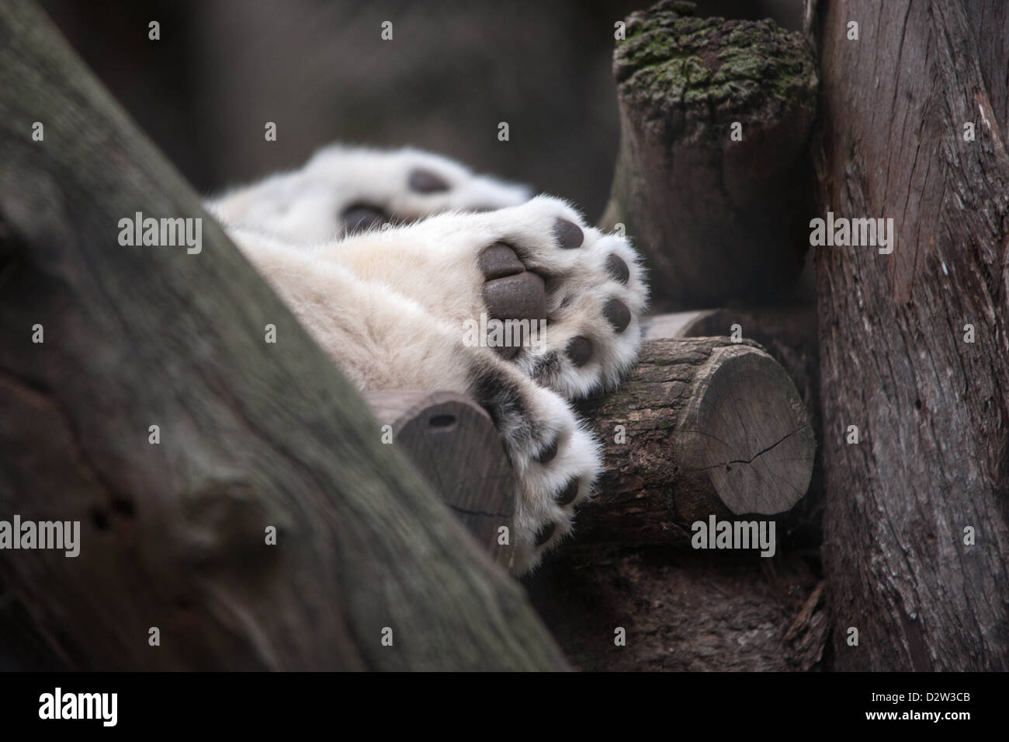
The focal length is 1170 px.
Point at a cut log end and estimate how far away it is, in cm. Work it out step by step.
Location: (746, 436)
Endpoints: (743, 346), (746, 511)
Size in the image = sqrt((746 - 743)**2 + (511 - 346)**2) = 165 px
True size ~ 12.5 cm
Distance = focal length * true size / size in the image = 1170 * 12.5 / 165 = 88.6 cm
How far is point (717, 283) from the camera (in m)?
1.14
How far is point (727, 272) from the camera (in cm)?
112.2
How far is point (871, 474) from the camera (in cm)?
91.5
